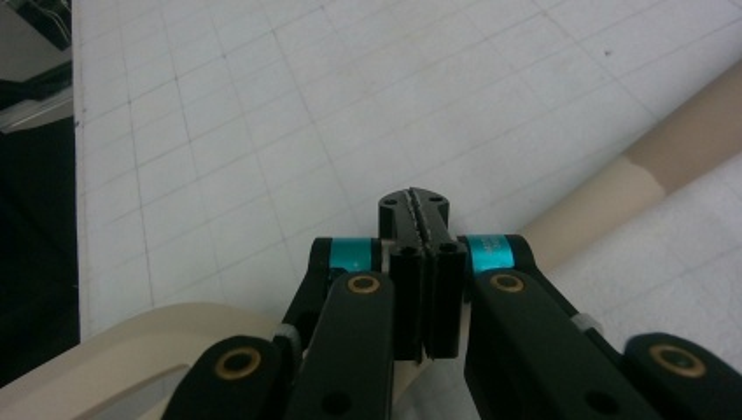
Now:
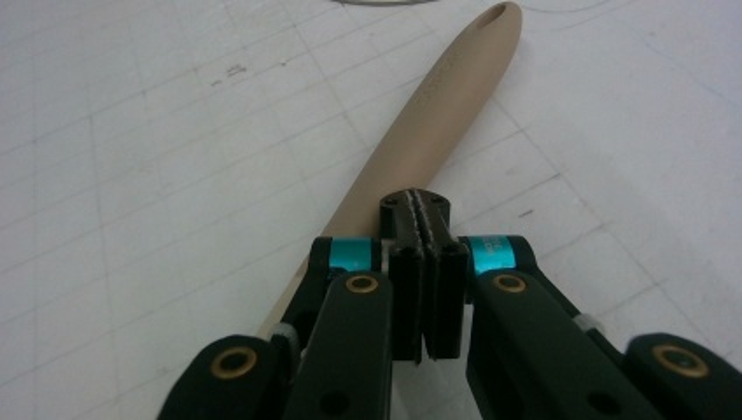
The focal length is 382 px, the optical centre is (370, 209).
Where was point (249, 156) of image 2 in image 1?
[450, 55]
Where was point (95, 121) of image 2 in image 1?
[279, 35]
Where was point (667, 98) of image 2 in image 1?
out of view
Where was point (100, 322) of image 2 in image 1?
[336, 202]
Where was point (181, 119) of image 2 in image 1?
[368, 28]
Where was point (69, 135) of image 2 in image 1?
[256, 49]
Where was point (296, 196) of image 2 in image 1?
[511, 87]
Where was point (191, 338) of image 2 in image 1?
hidden
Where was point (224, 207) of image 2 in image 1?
[437, 100]
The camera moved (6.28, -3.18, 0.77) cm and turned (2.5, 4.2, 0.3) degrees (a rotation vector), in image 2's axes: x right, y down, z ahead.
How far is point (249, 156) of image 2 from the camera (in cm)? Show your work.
Same point in image 1: (450, 55)
Lens distortion: small
With the camera's turn undone = (450, 55) rotated by (-2.5, -4.2, -0.3) degrees = (419, 75)
Parallax in x = 419 - 249 = 170 px
Pixels from centre = 419 - 370 = 49 px
Depth = (focal length * move right - pixels from centre * move ahead) / parallax = (382 * 6.28 - 49 * 0.77) / 170 = (2398.96 - 37.73) / 170 = 2361.23 / 170 = 13.9 cm
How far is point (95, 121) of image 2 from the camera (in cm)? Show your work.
Same point in image 1: (279, 35)
Lens distortion: small
With the camera's turn undone = (279, 35) rotated by (-2.5, -4.2, -0.3) degrees = (250, 52)
Parallax in x = 250 - 95 = 155 px
Pixels from centre = 250 - 370 = -120 px
Depth = (focal length * move right - pixels from centre * move ahead) / parallax = (382 * 6.28 - (-120) * 0.77) / 155 = (2398.96 - (-92.4)) / 155 = 2491.36 / 155 = 16.1 cm
